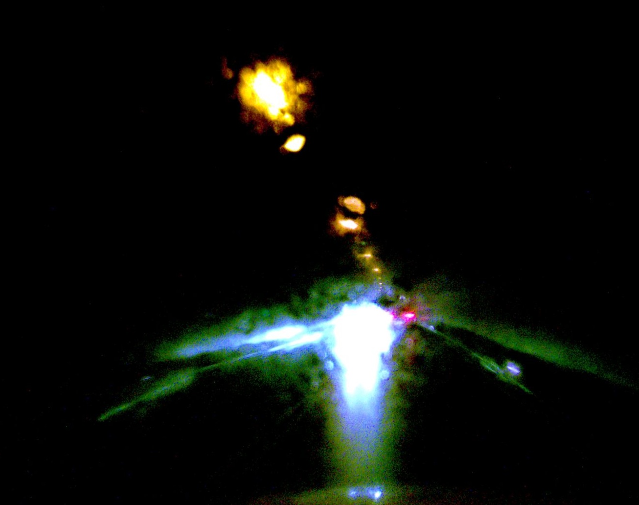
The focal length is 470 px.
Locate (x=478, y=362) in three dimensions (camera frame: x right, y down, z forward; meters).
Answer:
(4.09, 2.80, 11.66)

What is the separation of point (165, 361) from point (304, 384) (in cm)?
454

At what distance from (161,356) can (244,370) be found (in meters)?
1.95

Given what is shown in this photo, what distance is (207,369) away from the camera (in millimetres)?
6022

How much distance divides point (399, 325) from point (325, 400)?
70.1 feet

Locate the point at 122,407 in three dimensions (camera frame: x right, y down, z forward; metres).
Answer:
(-1.69, 1.33, 4.34)

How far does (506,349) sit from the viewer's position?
13666 millimetres

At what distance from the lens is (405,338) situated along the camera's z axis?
94.3 feet

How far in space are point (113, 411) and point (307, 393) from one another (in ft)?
16.3

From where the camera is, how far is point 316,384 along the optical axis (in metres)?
9.48

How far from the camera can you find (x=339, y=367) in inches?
475

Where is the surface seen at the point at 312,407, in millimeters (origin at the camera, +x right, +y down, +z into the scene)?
(-130, 2408, 7441)

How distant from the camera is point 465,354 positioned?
46.0ft

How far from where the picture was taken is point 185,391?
5333 mm

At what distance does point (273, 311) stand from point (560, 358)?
17547mm

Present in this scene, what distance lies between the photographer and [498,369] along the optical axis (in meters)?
9.37

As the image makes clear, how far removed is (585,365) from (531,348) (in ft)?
12.6

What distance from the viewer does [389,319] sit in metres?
29.1
